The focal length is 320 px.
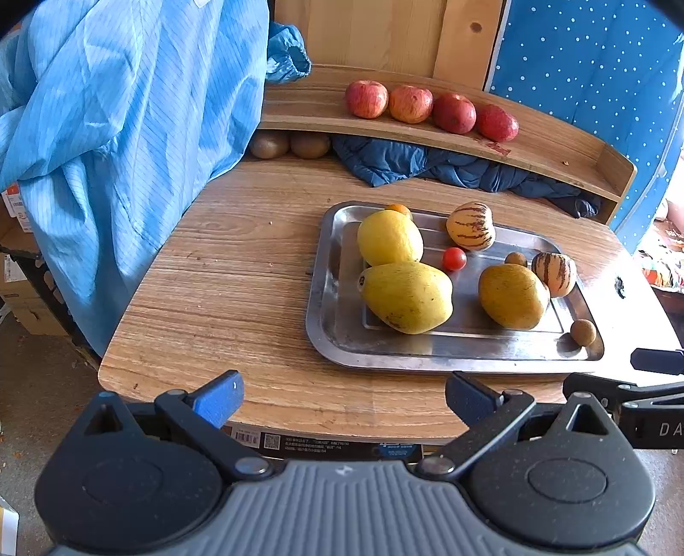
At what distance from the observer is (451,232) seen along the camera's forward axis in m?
0.313

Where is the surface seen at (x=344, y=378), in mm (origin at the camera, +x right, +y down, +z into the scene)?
(-1, 58, 219)

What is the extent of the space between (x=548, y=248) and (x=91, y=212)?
0.517 m

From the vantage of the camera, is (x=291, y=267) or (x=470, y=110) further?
(x=470, y=110)

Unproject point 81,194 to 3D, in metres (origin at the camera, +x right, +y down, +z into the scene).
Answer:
(-0.247, -0.095, 0.209)

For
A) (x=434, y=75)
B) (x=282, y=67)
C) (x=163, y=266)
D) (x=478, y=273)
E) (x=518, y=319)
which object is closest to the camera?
(x=518, y=319)

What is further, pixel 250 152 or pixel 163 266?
pixel 250 152

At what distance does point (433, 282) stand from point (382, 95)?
0.982 feet

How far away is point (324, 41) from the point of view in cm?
37.4

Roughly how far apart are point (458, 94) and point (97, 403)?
0.512 metres

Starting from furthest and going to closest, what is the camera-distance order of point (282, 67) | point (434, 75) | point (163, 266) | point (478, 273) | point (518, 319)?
point (434, 75) → point (282, 67) → point (478, 273) → point (163, 266) → point (518, 319)

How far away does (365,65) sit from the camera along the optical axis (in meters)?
0.404

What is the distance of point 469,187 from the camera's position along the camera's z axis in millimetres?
424

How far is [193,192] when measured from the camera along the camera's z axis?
336 millimetres

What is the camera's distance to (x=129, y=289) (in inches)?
11.08

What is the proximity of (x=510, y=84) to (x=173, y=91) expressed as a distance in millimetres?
486

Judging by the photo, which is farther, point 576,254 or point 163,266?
point 576,254

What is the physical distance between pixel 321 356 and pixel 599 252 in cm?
44.5

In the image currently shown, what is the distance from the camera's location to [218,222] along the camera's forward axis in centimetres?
32.0

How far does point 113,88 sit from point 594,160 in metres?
0.734

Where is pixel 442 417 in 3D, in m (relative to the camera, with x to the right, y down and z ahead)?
(0.068, 0.085, 0.204)

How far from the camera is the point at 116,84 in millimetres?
162

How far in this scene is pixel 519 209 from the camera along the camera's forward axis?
1.340ft
